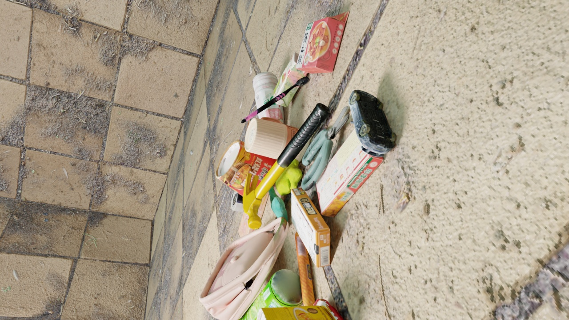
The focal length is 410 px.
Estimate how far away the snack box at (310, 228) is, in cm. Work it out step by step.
Edges: (291, 192), (330, 263)
Real size ≈ 14.6 cm
Size in pixels = √((330 − 291)² + (263 − 192)²) = 81 px
Distance from the camera = focal length × real size ÷ size in pixels = 410 × 14.6 ÷ 81 = 73.9 cm
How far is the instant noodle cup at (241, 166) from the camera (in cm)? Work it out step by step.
Edges: (268, 157), (241, 195)
Real size ≈ 11.5 cm
Size in pixels = √((268 − 241)² + (195 − 157)²) = 47 px
Distance from the camera = focal length × real size ÷ size in pixels = 410 × 11.5 ÷ 47 = 100.3 cm
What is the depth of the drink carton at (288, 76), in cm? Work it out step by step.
Edges: (297, 53), (274, 96)
Real size ≈ 11.9 cm
Size in pixels = √((297 − 274)² + (96 − 53)²) = 49 px
Distance from the camera = focal length × real size ÷ size in pixels = 410 × 11.9 ÷ 49 = 99.6 cm
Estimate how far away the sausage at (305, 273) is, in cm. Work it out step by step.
Edges: (297, 233), (306, 305)
Real size ≈ 13.3 cm
Size in pixels = √((306 − 297)² + (305 − 233)²) = 73 px
Distance from the camera = focal length × real size ÷ size in pixels = 410 × 13.3 ÷ 73 = 74.7 cm
